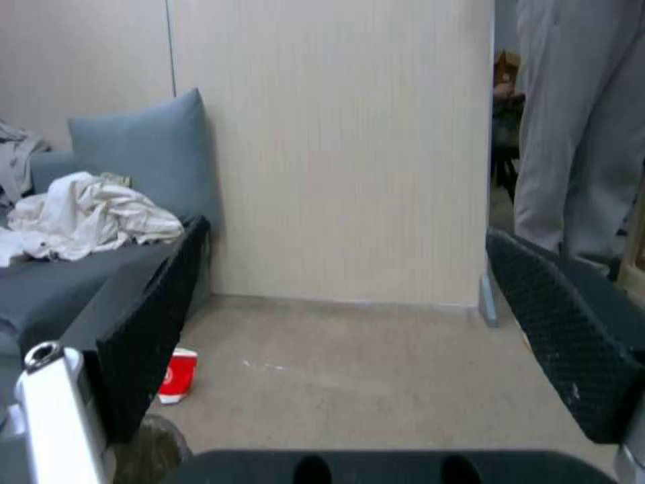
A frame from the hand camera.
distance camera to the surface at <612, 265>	102.1 cm
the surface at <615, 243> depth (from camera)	99.7 cm
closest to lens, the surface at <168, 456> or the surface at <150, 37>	the surface at <168, 456>
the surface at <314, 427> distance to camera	80.5 cm
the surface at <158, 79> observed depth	140.7 cm
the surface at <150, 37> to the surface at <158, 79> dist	12.9 cm
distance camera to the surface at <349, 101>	123.3 cm
